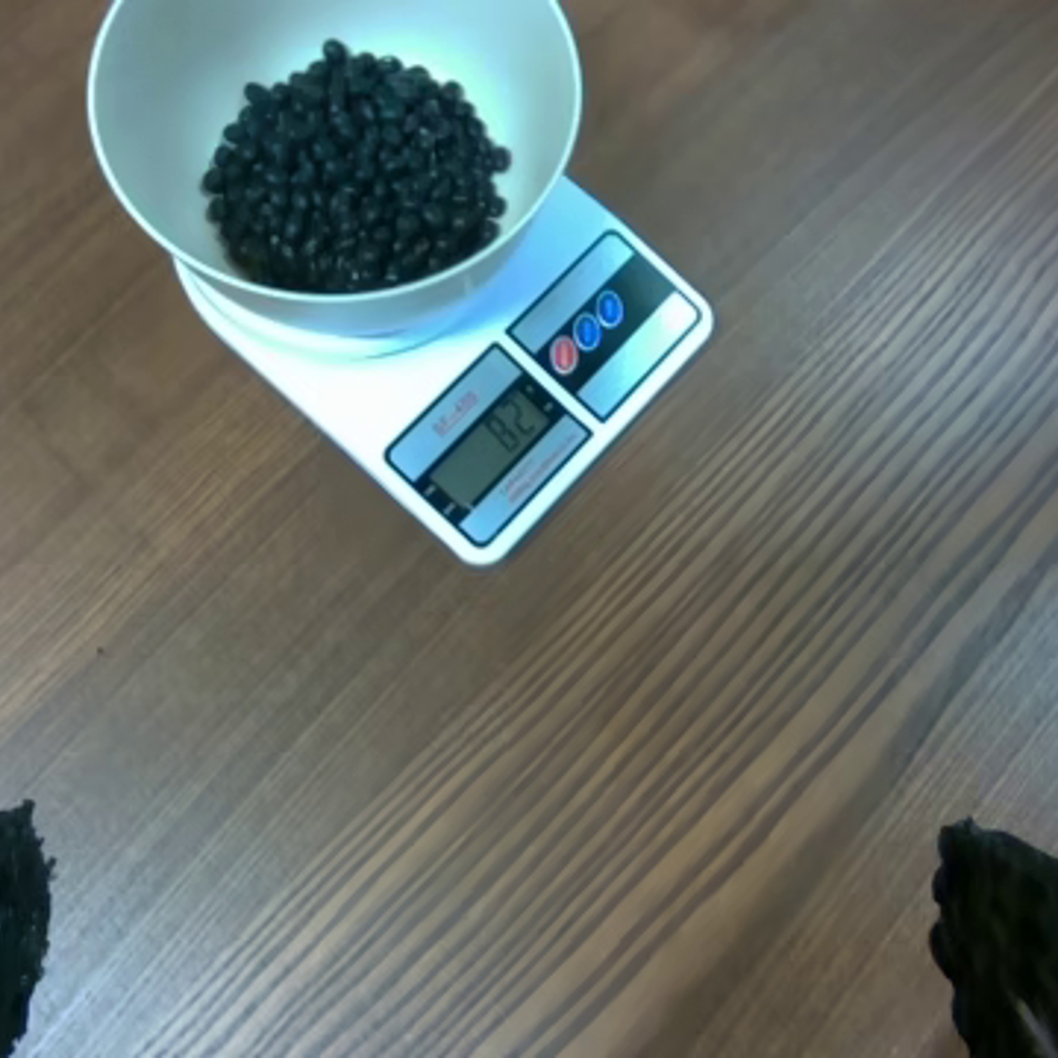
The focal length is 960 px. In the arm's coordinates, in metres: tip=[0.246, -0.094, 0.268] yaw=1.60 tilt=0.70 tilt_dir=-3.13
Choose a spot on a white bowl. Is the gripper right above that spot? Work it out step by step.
White bowl: pixel (186, 48)
Spot straight below the gripper: (494, 793)
Offset right in the picture ≈ -0.119 m
Offset up in the picture ≈ 0.268 m
Picture right, in the arm's axes = (cos(yaw), sin(yaw)) = (cos(1.60), sin(1.60)) = (-0.029, 1.000)
Picture up, in the arm's axes = (-sin(yaw), cos(yaw)) = (-1.000, -0.029)
Move = offset right × picture right + offset up × picture up = -0.119 × (-0.029, 1.000) + 0.268 × (-1.000, -0.029) = (-0.265, -0.127) m
New position = tip + move = (0.246, -0.094) + (-0.265, -0.127) = (-0.019, -0.221) m
Distance to move = √((-0.265)² + (-0.127)²) = 0.294 m
Lined up (within 0.02 m)? 0.294 ≥ 0.02, so no
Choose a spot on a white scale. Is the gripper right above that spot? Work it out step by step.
White scale: pixel (480, 415)
Spot straight below the gripper: (494, 793)
Offset right in the picture ≈ -0.008 m
Offset up in the picture ≈ 0.146 m
Picture right, in the arm's axes = (cos(yaw), sin(yaw)) = (cos(1.60), sin(1.60)) = (-0.029, 1.000)
Picture up, in the arm's axes = (-sin(yaw), cos(yaw)) = (-1.000, -0.029)
Move = offset right × picture right + offset up × picture up = -0.008 × (-0.029, 1.000) + 0.146 × (-1.000, -0.029) = (-0.146, -0.012) m
New position = tip + move = (0.246, -0.094) + (-0.146, -0.012) = (0.100, -0.106) m
Distance to move = √((-0.146)² + (-0.012)²) = 0.146 m
Lined up (within 0.02 m)? 0.146 ≥ 0.02, so no
